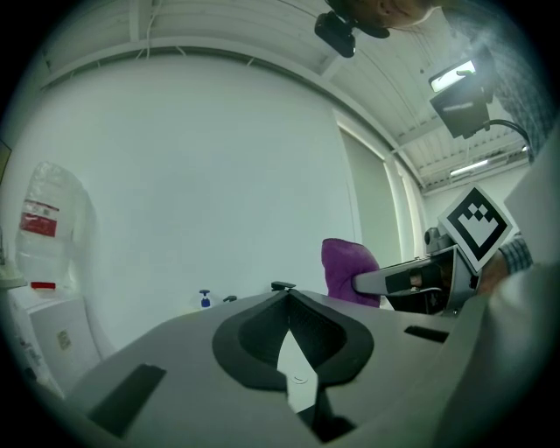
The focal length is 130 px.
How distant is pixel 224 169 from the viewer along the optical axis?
0.561 m

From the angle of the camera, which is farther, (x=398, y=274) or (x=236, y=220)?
(x=236, y=220)

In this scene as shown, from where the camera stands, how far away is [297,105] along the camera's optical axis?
917 millimetres

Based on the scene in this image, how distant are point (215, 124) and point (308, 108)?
89.2 cm

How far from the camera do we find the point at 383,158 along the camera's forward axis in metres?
2.113

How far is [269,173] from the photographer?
0.662 m

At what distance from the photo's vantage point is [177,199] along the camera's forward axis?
45.1 centimetres

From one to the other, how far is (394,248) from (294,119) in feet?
7.235

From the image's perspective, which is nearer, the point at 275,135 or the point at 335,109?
the point at 275,135

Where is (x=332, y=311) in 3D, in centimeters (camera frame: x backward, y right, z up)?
(-6.8, 3.1, -5.4)

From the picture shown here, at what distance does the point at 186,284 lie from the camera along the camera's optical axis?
1.357 ft

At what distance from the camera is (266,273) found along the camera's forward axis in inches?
21.98

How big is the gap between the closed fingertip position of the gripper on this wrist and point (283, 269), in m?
0.517

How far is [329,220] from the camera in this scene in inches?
31.35

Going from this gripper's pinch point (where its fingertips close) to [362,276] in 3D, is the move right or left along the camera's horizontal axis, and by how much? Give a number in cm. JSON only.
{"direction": "right", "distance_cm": 9.3}

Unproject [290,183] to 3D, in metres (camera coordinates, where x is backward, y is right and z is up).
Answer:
(-0.711, 0.045, 0.219)

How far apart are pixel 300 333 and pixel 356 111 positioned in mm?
2333

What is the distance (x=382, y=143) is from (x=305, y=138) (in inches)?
81.78

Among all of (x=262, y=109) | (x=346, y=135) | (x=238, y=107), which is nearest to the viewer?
(x=238, y=107)

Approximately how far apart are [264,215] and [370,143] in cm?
233.4

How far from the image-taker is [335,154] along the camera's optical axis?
99.1cm

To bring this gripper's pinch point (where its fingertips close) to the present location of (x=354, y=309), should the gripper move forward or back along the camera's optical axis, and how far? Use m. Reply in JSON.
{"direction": "back", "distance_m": 0.039}

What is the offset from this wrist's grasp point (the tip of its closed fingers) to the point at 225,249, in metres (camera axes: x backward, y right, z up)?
(-0.394, -0.236, -0.056)

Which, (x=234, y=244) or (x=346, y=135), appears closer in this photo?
(x=234, y=244)

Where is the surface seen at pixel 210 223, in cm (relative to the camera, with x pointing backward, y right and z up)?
(-49.7, -28.9, -0.3)

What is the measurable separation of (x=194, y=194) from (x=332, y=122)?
142.1 centimetres

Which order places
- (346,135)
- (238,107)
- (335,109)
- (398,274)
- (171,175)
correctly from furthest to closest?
(346,135) → (335,109) → (238,107) → (171,175) → (398,274)
